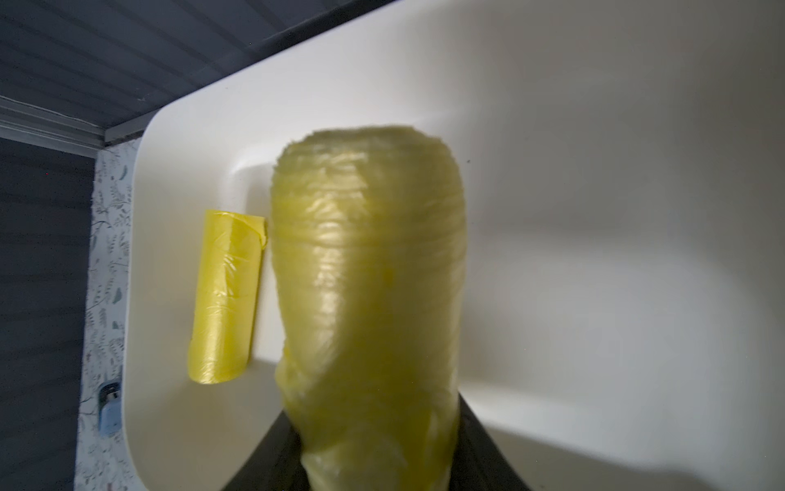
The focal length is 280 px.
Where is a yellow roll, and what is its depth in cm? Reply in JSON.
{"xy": [235, 234], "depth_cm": 21.0}
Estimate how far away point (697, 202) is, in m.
0.118
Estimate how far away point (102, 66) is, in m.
0.307
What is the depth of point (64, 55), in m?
0.292
